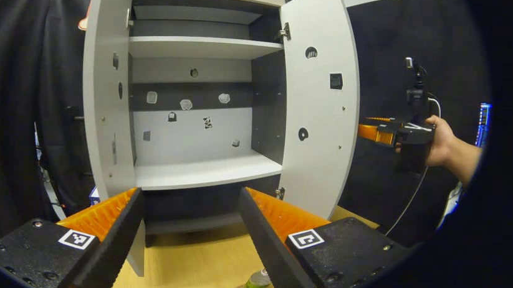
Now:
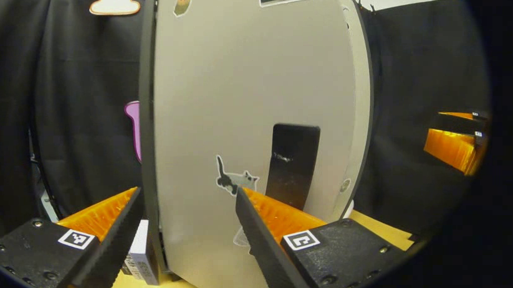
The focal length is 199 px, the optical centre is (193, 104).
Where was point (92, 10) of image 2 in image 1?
[80, 26]
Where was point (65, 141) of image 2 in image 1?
[63, 131]
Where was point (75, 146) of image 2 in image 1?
[71, 134]
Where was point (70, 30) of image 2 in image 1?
[63, 41]
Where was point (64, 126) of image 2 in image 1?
[62, 119]
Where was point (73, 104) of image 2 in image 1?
[69, 101]
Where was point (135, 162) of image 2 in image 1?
hidden
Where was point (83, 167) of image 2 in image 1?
[77, 151]
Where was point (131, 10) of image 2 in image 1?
hidden
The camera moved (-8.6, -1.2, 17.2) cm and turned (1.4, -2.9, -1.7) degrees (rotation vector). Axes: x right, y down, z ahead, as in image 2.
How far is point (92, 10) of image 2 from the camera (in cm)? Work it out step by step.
Same point in image 1: (80, 26)
Lens distortion: too large to triangulate
Estimated depth: about 51.8 cm
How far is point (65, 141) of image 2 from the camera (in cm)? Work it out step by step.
Same point in image 1: (63, 131)
Lens distortion: too large to triangulate
Estimated depth: about 54.5 cm
